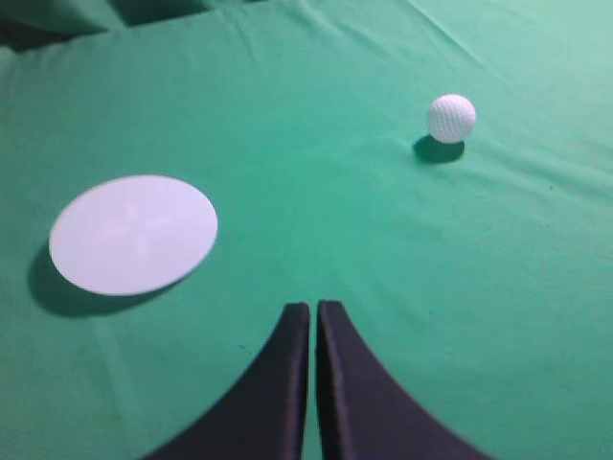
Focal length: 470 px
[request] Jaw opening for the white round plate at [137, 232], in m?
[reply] I'd estimate 0.120 m.
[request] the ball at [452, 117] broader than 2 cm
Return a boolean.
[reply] true
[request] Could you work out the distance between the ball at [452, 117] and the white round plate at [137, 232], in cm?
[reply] Somewhere around 26.5 cm.
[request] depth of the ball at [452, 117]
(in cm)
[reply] Around 38.5 cm.
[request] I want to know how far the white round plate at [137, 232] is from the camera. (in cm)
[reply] The depth is 35.8 cm.
